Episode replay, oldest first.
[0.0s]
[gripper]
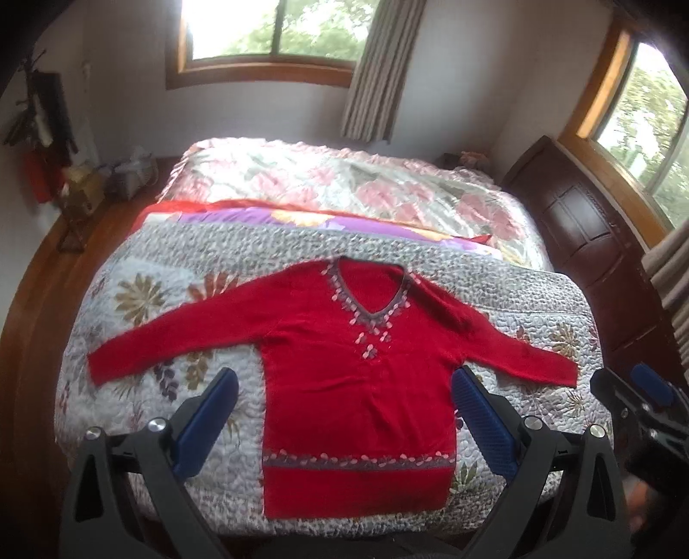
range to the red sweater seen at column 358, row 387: 0.478 m.
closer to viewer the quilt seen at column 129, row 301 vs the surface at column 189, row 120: The quilt seen at column 129, row 301.
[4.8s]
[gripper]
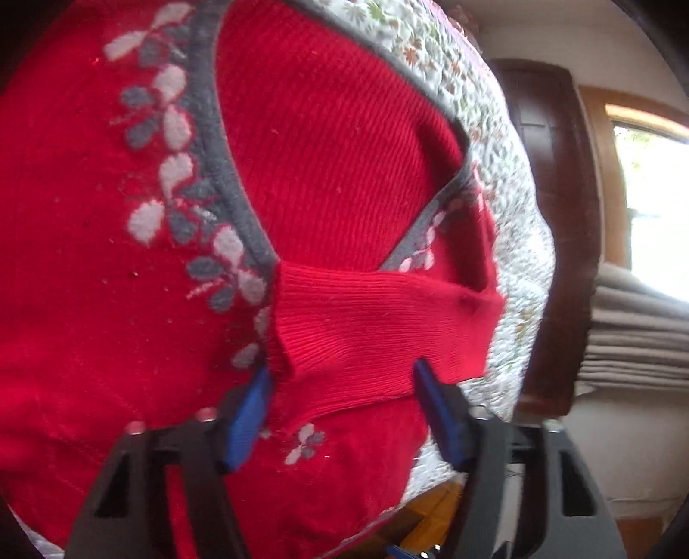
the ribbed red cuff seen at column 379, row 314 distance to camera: 0.136 m.
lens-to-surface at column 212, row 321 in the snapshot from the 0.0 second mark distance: 0.489 m.
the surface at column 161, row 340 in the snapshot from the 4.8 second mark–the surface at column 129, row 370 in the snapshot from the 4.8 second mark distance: 0.018 m.
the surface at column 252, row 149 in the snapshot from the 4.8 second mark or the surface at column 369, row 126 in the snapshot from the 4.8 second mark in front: The surface at column 252, row 149 in the snapshot from the 4.8 second mark.
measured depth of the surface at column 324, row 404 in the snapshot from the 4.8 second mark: 0.134 m.
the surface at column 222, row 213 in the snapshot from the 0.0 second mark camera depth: 0.672 m.
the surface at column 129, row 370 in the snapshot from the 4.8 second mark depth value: 0.070 m.
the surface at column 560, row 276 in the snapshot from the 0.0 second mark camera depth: 0.681 m.
